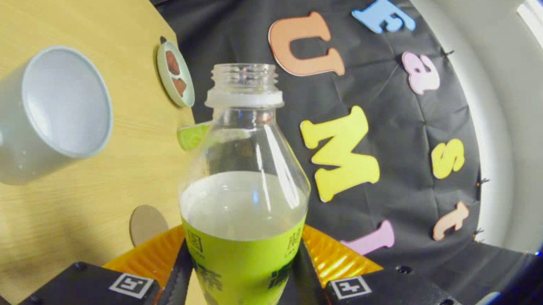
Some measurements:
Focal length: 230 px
Input: Between the point at <265, 188> and the point at <376, 134>, which is at greater depth? Return JSON.
Output: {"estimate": "point at <376, 134>"}
Input: Between the point at <168, 278> and the point at <149, 200>, which is at greater depth? Return JSON.
Output: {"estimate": "point at <149, 200>"}
Input: Between the point at <356, 55> and the point at <124, 195>, which is at greater depth? Return JSON.
Output: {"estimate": "point at <356, 55>"}
Input: Need depth of the point at <371, 48> from the camera. [mm] Return JSON.
Output: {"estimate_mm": 810}
